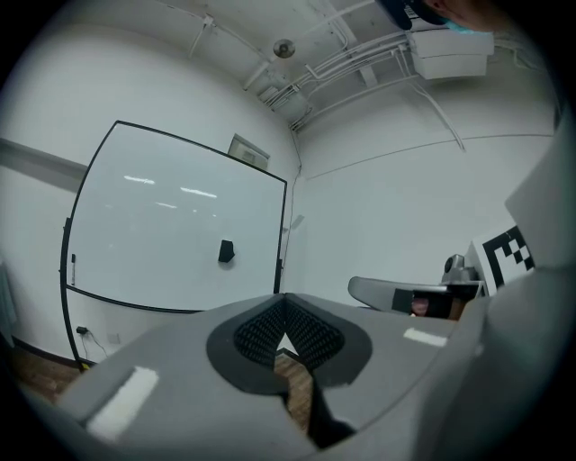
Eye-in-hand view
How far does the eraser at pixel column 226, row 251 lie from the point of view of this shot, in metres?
0.660 m.
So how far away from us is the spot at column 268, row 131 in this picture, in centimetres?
140.6 cm.
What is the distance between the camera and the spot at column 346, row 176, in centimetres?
127.8 cm.
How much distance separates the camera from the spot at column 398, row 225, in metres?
0.896 m.
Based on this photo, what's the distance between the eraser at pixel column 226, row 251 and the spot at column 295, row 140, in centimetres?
185.7 cm.
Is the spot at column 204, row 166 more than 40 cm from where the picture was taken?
Yes.
